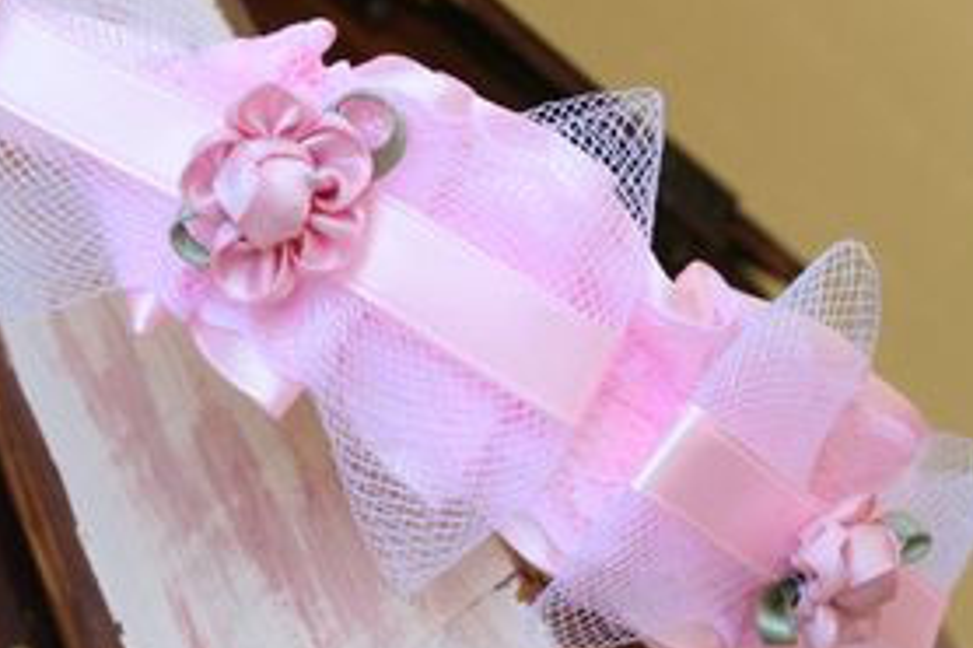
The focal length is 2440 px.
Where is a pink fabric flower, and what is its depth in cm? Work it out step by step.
Pixel: (278, 194)
Edges: (236, 299), (313, 106)
Size in pixels = √((313 − 236)² + (299 − 106)²) = 208 px
True size ≈ 2.9 cm
Distance = focal length × true size / size in pixels = 2440 × 2.9 / 208 = 34.0 cm
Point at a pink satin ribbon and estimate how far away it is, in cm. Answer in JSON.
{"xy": [393, 232], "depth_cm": 33.9}
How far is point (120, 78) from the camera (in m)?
0.36
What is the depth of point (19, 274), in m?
0.37
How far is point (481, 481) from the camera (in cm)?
33.7
